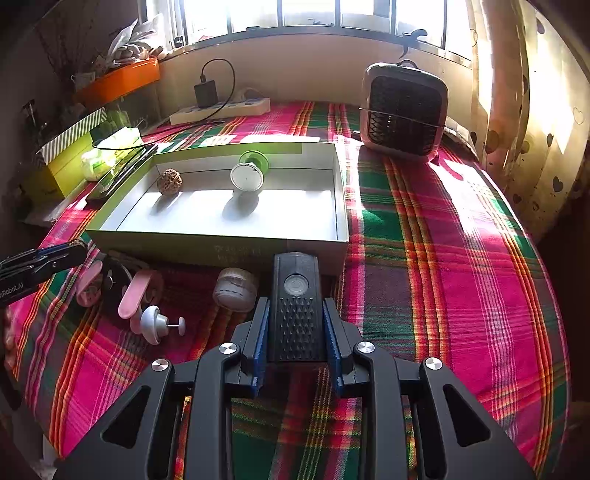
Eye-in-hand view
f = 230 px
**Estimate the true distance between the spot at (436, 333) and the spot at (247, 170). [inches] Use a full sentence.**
In the real scene, the spot at (436, 333) and the spot at (247, 170) are separated by 8.4 in, point to point.

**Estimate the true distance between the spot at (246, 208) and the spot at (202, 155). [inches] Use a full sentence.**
In the real scene, the spot at (246, 208) and the spot at (202, 155) are separated by 4.3 in, point to point.

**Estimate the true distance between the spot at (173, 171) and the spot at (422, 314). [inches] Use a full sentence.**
In the real scene, the spot at (173, 171) and the spot at (422, 314) are separated by 11.1 in, point to point.

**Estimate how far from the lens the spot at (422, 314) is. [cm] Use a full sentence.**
From where the picture was taken, the spot at (422, 314) is about 13.6 cm away.

